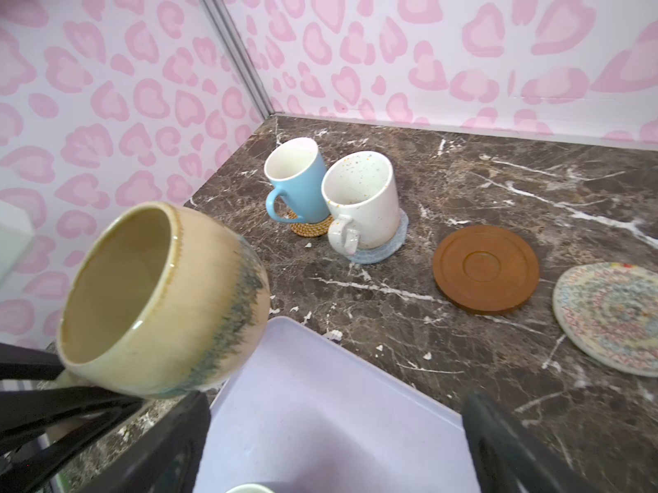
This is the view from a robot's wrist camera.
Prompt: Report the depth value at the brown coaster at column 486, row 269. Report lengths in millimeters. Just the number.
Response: 318

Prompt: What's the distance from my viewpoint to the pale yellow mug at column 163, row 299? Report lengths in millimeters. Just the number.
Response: 124

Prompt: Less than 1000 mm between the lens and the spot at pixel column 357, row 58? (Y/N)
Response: Y

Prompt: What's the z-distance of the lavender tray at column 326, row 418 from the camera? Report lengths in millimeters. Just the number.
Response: 295

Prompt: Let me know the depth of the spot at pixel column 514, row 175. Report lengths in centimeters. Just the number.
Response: 38.5

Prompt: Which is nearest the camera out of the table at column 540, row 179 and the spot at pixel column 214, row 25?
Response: table at column 540, row 179

